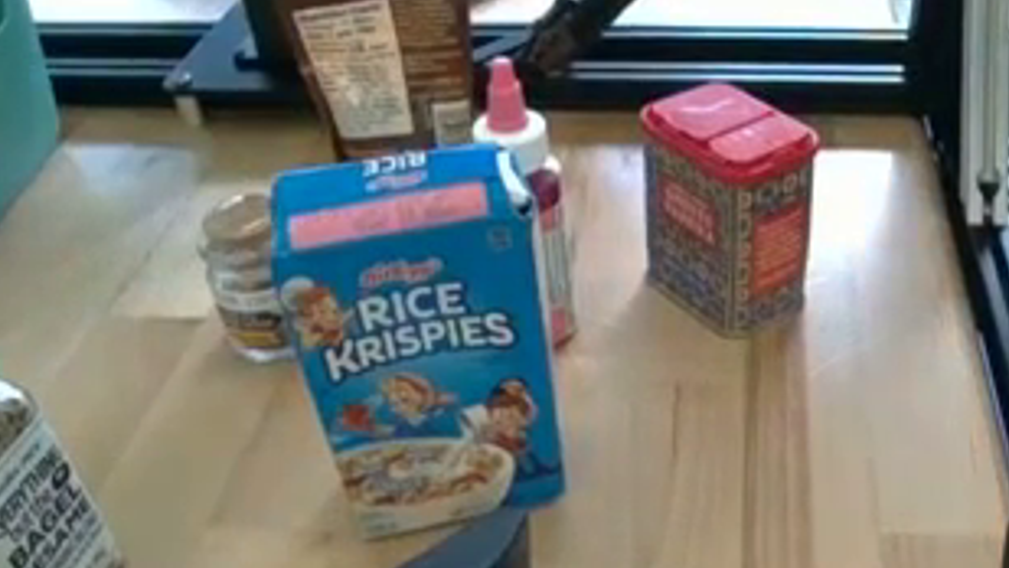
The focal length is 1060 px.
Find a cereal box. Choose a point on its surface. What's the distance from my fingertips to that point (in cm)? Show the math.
Where the fingertips would meet: at (764, 562), depth ≈ 11.0 cm
Cereal box: at (406, 269), depth ≈ 30.3 cm
Forward = object depth - fingertip depth = 30.3 - 11.0 = 19.3 cm
Right of the fingertips ≈ -8.4 cm
Down from the fingertips ≈ -5.0 cm
Distance = √(forward² + right² + down²) = √(19.3² + (-8.4)² + (-5.0)²) = 21.6 cm
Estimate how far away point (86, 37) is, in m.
0.642
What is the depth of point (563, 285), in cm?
43.1
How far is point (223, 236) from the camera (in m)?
0.413
